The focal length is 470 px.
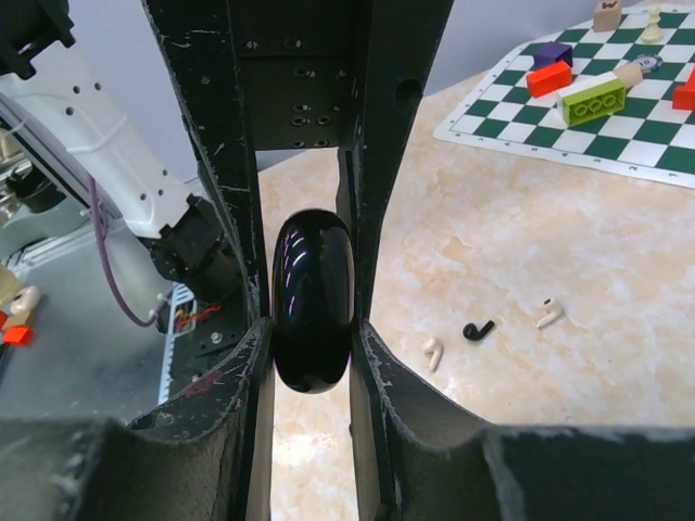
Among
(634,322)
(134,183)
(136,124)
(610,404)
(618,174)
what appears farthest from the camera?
(136,124)

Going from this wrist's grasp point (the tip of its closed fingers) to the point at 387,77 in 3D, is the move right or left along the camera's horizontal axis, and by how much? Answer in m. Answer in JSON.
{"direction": "right", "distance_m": 0.020}

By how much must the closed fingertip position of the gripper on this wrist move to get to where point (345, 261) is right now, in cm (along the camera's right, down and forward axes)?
(0.9, -2.1, -2.2)

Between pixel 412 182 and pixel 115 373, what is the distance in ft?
1.509

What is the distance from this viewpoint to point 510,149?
1.966 feet

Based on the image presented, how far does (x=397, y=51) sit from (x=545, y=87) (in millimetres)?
599

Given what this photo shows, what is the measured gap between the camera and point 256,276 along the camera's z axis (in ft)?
0.478

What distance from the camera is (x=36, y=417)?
582 mm

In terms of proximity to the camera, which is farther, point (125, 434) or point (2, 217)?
point (2, 217)

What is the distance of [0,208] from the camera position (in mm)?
990

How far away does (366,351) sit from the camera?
4.42 inches

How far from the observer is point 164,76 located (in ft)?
2.351

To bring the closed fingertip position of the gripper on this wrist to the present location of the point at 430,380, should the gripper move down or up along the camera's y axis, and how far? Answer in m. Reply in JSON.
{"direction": "down", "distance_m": 0.090}

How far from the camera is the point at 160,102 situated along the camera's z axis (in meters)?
0.743

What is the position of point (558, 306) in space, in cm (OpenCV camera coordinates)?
(19.0, 4.2, 43.0)

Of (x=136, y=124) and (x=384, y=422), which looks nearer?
(x=384, y=422)

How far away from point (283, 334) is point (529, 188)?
1.612ft

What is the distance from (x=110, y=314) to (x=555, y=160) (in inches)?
25.11

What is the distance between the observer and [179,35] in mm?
113

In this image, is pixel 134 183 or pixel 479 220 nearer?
pixel 134 183

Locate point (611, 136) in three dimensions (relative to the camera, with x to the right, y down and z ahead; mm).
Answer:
(305, -143, 550)

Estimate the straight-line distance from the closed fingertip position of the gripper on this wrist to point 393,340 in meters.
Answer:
0.343

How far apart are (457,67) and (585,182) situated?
36.9cm

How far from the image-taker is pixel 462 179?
1.959ft

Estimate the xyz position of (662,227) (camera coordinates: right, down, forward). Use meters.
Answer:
(0.299, -0.031, 0.454)

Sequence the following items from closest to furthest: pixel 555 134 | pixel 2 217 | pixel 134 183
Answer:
pixel 134 183 < pixel 555 134 < pixel 2 217

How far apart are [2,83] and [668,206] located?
0.604 metres
